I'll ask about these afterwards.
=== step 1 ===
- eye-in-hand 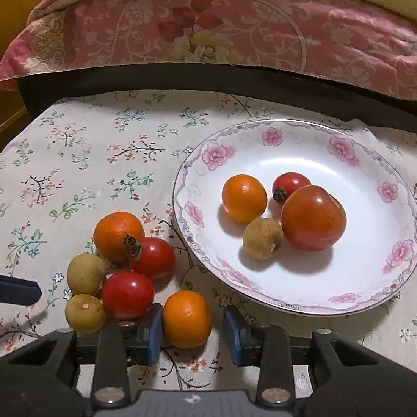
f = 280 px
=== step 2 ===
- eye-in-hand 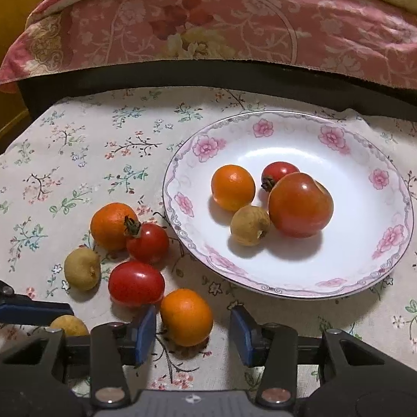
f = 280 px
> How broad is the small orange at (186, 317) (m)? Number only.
0.027
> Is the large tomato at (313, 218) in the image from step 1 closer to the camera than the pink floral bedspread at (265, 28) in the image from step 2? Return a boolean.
true
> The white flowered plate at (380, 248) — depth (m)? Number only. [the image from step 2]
0.155
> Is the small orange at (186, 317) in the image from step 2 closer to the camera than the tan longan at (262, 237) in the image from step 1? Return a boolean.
true
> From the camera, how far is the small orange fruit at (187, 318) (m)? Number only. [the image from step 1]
0.143
